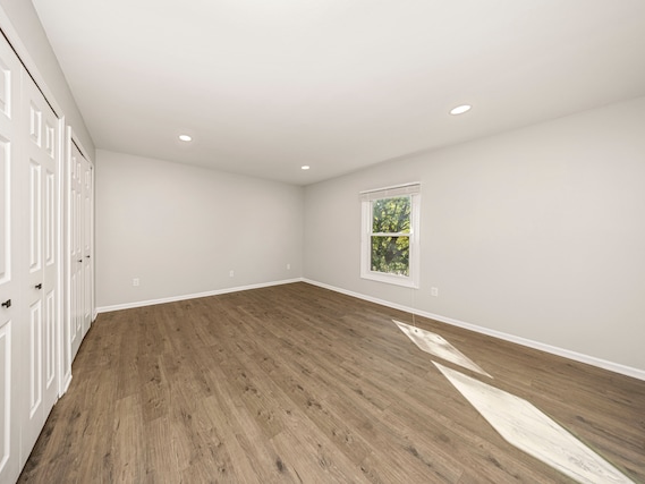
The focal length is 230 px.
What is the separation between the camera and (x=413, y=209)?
3642 millimetres

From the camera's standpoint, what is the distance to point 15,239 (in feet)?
3.54

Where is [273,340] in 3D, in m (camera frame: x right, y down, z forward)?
(-0.56, 1.12, 2.66)

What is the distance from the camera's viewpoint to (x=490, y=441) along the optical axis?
1.43m

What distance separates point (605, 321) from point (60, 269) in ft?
15.1

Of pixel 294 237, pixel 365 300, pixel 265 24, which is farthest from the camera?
pixel 294 237

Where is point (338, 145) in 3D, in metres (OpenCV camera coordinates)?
(0.21, -1.31, 3.19)

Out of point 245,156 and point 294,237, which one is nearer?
point 245,156

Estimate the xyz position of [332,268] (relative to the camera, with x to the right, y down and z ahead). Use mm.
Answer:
(207, 551, 5005)

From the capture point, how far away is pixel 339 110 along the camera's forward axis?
90.7 inches

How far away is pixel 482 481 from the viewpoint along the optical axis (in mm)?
1199

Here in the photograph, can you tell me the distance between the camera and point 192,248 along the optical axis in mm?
4194

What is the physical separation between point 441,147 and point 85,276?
4695 millimetres

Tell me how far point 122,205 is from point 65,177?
205cm

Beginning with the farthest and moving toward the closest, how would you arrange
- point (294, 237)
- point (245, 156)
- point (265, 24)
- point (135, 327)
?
point (294, 237) → point (245, 156) → point (135, 327) → point (265, 24)

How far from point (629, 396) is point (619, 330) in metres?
0.59

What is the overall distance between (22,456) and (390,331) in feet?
9.82

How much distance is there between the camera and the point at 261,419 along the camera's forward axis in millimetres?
1538

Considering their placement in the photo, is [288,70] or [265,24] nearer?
[265,24]

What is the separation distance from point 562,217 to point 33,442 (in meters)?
4.44

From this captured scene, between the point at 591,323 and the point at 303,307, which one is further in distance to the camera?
the point at 303,307

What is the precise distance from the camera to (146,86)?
1.92 metres

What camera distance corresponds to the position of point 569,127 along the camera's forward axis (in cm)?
239
